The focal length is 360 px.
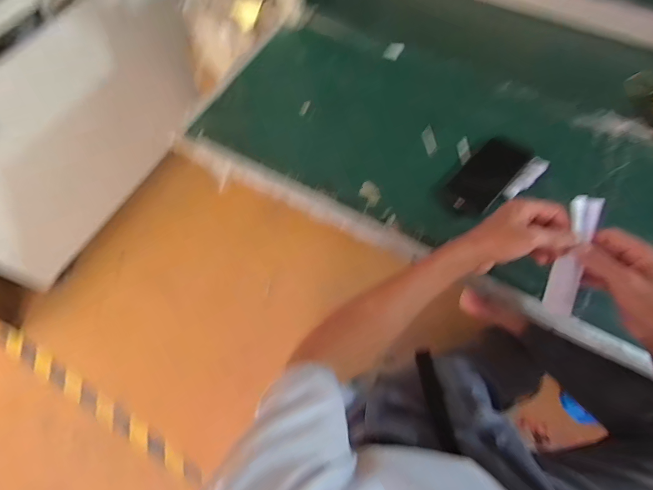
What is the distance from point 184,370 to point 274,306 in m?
0.337

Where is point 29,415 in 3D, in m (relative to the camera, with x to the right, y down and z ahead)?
(-0.869, 0.498, 1.051)

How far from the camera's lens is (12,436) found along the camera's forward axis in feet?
3.342

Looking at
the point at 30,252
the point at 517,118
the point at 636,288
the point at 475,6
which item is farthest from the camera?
the point at 30,252

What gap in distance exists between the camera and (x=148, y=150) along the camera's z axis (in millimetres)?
1196

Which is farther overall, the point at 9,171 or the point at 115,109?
the point at 115,109

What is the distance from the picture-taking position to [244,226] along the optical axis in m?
1.217

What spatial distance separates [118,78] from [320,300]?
0.924m

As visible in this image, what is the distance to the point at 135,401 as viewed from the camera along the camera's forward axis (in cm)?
108.6

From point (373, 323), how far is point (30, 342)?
1.271 m

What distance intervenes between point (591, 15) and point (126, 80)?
125.5 centimetres

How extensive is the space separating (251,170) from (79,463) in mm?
1010

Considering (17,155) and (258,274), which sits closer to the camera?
(17,155)

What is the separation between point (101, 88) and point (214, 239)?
21.59 inches

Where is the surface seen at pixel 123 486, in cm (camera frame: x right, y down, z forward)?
(-55.9, 66.5, 98.9)

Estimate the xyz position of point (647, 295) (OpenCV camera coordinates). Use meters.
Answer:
(0.330, 0.052, 0.369)

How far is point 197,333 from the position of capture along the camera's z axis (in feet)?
3.797

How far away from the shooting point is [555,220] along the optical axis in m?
0.424

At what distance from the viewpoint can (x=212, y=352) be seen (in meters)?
1.147

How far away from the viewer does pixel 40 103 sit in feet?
3.045

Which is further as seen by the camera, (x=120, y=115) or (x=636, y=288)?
(x=120, y=115)

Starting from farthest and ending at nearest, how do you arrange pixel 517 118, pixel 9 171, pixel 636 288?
pixel 9 171
pixel 517 118
pixel 636 288

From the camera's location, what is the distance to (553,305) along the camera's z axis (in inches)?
18.21
